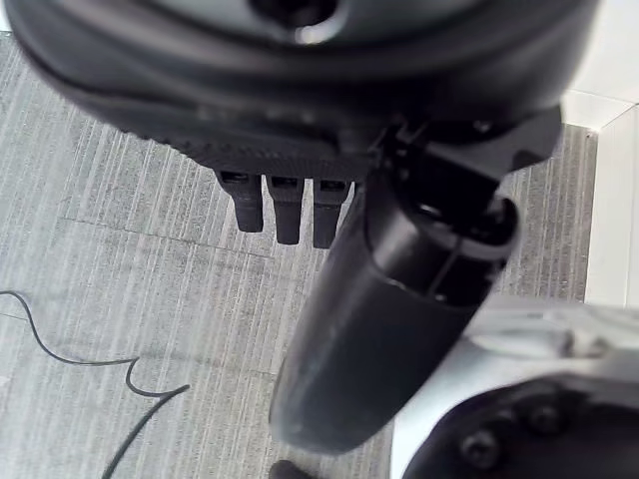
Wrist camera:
Q1. Between the spot at pixel x=44, y=382 and the spot at pixel x=336, y=392, which is further from where the shot was taken? Return JSON.
A1. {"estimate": "spot at pixel x=44, y=382"}

Q2. Has the spot at pixel x=602, y=210 got more than 130 centimeters of space between it and the camera? Return JSON.
A2. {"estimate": false}

Q3. With the spot at pixel x=475, y=369 as zero, what's the depth of the spot at pixel x=568, y=171 (centimetres)? A rough figure will do. Return JSON.
A3. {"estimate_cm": 54}

Q4. How far is the spot at pixel x=84, y=298 from where the picture was taken (centimetres)? A rough figure will do. Return JSON.
A4. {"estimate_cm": 65}

Q5. How much distance separates the camera from the spot at pixel x=454, y=387 (centimetres)? A rough figure will do. Return JSON.
A5. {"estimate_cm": 8}

Q6. Report the point-to-point distance between the spot at pixel x=336, y=392 and the spot at pixel x=475, y=369. Give it in centimetres. A rough figure will do. Return JSON.
A6. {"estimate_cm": 4}

